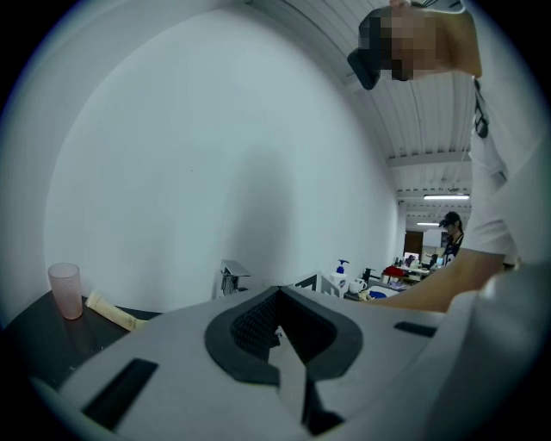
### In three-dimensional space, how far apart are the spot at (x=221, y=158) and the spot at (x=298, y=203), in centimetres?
31.4 centimetres or so.

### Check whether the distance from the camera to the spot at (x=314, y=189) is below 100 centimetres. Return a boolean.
True

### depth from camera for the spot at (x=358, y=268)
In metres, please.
It's 0.961 metres away.

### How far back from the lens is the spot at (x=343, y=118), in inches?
It's 29.0 inches away.

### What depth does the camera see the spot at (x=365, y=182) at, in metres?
0.945 metres, roughly.

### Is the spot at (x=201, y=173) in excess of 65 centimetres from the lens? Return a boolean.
False

